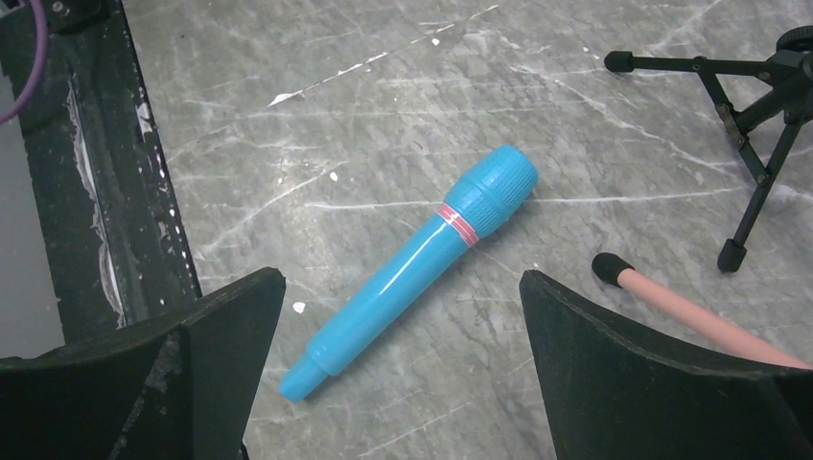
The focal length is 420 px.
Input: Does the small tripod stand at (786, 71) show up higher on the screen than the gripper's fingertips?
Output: Yes.
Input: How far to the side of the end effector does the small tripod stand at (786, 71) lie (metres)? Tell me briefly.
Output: Maybe 0.215 m to the right.
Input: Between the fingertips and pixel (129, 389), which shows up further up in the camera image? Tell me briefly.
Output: The fingertips are further up in the camera image.
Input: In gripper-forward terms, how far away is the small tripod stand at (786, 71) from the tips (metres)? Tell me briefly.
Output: Around 0.136 m forward.
